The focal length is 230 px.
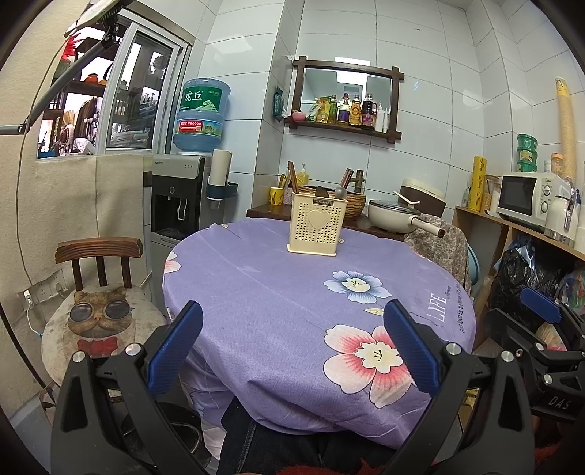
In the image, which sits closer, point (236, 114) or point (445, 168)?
point (236, 114)

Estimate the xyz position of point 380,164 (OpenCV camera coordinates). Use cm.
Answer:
(57.4, -47.2, 134.3)

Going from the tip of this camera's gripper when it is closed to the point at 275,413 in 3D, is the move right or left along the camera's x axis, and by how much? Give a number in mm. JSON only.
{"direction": "left", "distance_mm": 20}

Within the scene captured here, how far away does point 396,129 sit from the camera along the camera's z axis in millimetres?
1255

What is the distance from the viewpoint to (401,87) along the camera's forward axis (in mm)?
1158

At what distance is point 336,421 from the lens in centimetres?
20.5

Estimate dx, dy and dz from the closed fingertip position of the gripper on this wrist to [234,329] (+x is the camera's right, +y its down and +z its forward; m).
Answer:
(-0.076, 0.088, 0.142)

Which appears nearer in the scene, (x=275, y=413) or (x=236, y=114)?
(x=275, y=413)

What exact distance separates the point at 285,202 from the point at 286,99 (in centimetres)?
72.9

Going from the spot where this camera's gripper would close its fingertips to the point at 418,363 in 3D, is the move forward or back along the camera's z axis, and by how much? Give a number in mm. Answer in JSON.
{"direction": "back", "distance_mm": 62}

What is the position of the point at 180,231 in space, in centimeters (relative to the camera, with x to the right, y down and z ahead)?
(-55.7, -2.4, 102.5)

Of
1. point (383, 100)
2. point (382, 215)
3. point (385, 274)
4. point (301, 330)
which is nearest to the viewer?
point (301, 330)

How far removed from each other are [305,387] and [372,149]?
1.440 m

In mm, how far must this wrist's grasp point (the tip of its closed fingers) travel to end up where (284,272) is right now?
335

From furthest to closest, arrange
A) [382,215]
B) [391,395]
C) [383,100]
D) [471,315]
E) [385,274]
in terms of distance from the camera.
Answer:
[383,100] → [382,215] → [385,274] → [471,315] → [391,395]

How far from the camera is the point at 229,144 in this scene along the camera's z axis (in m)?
1.125

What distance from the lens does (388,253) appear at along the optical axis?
0.659m

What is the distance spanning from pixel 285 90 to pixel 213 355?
1.509 meters

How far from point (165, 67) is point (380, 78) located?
4.510ft

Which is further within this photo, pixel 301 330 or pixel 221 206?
pixel 221 206

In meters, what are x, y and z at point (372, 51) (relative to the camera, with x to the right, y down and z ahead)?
(0.572, -1.327, 1.123)

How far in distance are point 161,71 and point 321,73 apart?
1055mm

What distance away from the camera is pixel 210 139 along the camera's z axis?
3.215ft

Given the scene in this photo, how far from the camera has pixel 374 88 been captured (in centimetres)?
121.3

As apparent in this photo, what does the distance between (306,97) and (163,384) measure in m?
1.641

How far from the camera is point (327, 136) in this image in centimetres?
137.7

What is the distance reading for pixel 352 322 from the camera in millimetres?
318
